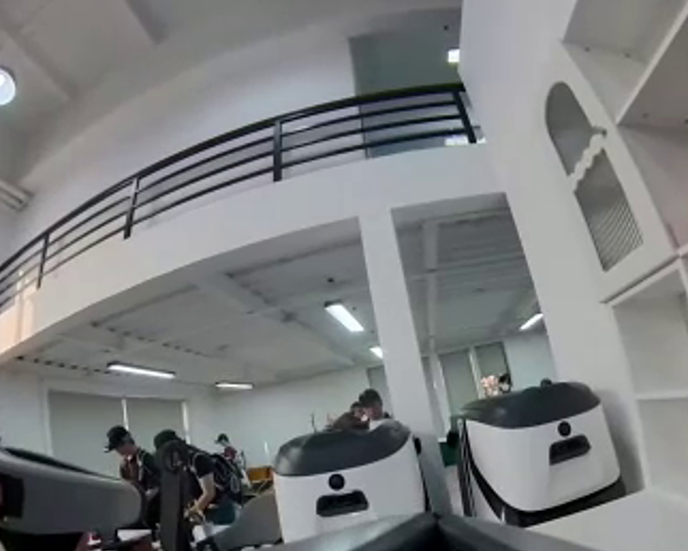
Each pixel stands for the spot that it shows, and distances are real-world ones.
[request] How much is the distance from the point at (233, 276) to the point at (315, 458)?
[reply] 2.55 meters
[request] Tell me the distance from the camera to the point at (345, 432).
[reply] 1.03 meters
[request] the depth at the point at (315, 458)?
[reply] 0.97 meters
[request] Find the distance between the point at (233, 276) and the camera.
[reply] 3.27 meters
